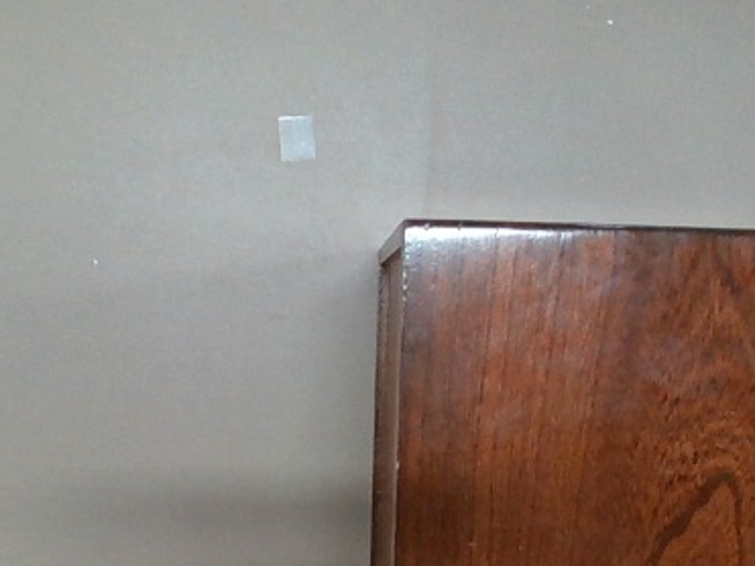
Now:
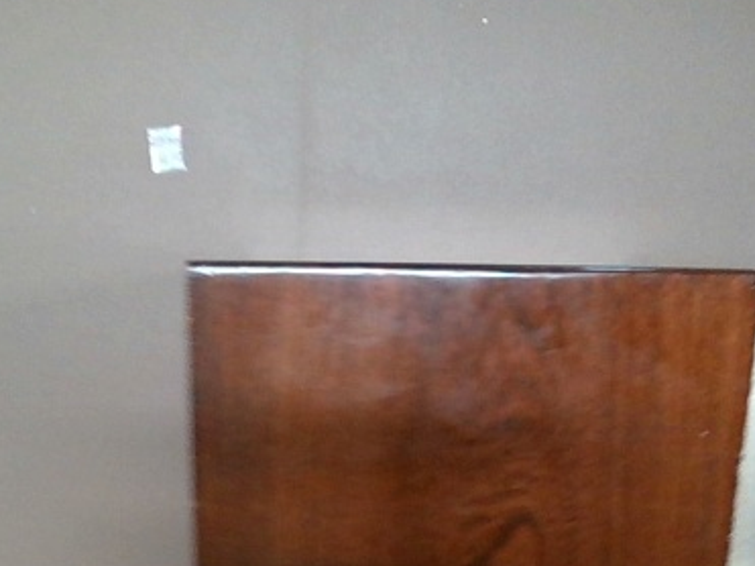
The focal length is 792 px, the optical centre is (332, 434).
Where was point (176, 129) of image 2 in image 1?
[307, 119]
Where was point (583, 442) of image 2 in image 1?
out of view
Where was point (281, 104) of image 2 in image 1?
[412, 98]
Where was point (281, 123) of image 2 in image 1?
[412, 115]
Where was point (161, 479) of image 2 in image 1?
[276, 470]
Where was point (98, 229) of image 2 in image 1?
[224, 215]
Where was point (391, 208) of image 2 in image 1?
[516, 201]
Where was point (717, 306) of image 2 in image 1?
out of view
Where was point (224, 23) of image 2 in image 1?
[360, 18]
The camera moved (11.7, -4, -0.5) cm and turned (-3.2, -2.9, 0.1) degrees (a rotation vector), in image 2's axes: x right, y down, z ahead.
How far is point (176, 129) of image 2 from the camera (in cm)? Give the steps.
In image 1: (307, 119)
Lens distortion: small
With the camera's turn undone = (307, 119) rotated by (3.2, 2.9, -0.1) degrees = (346, 67)
Shift in x = 346 - 176 = 170 px
Pixels from centre = 346 - 332 = 14 px
Depth = (focal length * move right - pixels from centre * move ahead) / shift = (792 * 11.7 - 14 * (-0.5)) / 170 = (9266.4 - (-7)) / 170 = 9273.4 / 170 = 54.5 cm
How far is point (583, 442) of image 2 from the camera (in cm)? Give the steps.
In image 1: out of view, so can't triangulate
Depth by eye ≈ 36.4 cm
